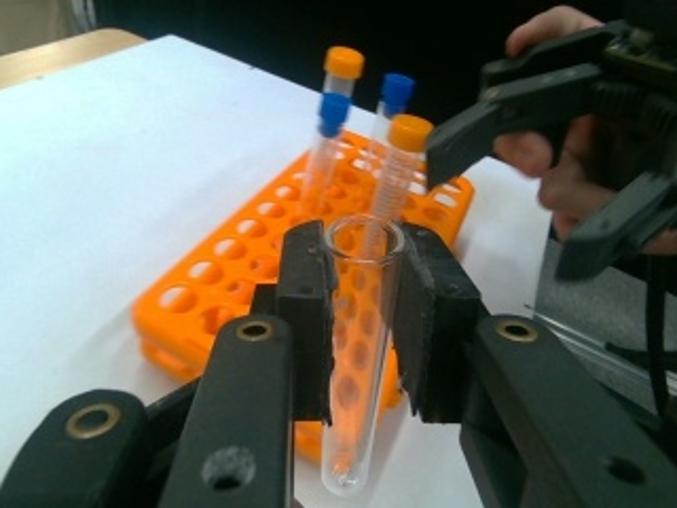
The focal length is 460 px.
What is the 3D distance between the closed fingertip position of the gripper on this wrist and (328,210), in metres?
0.18

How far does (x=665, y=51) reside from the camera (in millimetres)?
186

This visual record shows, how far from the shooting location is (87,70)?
0.46m

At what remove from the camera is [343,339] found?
0.10 meters

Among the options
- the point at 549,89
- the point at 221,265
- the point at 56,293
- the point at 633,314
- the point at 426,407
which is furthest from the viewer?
the point at 633,314

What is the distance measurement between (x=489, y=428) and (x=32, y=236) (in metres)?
0.31

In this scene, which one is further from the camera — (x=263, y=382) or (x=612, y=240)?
(x=612, y=240)

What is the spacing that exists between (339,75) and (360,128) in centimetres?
22.1

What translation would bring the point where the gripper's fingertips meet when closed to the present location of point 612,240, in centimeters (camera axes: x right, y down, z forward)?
(8.4, -1.1, 3.8)

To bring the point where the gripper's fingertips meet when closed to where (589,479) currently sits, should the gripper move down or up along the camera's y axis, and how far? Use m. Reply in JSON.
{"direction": "down", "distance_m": 0.017}

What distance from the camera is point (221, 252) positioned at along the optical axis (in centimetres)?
25.0

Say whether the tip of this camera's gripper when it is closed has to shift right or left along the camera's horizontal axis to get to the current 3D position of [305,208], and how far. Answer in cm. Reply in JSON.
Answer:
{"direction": "left", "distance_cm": 2.4}

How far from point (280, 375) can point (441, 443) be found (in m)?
0.21

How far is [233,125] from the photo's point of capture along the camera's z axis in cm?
44.0

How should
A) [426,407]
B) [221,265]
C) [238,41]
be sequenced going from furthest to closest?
1. [238,41]
2. [221,265]
3. [426,407]

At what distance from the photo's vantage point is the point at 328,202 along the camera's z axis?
11.82 inches

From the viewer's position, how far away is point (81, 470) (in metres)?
0.05

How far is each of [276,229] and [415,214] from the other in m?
0.10

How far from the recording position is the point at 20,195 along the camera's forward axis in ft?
1.01

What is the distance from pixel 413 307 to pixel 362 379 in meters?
0.02

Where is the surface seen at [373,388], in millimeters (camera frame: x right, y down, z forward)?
(8, 31, 106)

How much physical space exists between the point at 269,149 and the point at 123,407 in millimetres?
382

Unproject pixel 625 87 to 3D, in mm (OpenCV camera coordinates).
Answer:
(116, -68, 193)

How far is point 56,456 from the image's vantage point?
0.05 metres

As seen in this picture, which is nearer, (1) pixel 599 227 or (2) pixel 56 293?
(1) pixel 599 227

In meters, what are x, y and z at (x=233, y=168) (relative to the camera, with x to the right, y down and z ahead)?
(-0.090, -0.074, 0.389)

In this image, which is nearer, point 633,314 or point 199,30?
point 199,30
